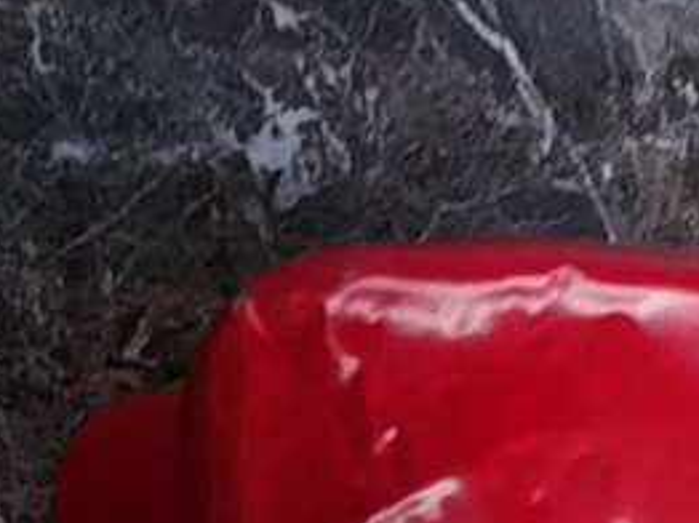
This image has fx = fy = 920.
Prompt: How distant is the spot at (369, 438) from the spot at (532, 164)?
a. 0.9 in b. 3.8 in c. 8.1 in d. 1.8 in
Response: c

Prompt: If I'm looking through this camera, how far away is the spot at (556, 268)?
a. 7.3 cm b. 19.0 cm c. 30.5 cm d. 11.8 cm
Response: d

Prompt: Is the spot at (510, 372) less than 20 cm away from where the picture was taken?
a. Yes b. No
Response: a

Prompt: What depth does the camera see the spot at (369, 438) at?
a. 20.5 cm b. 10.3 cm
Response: b

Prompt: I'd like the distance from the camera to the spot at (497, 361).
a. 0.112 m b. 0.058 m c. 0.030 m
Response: a

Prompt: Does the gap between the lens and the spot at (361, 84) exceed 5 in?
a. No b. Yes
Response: b

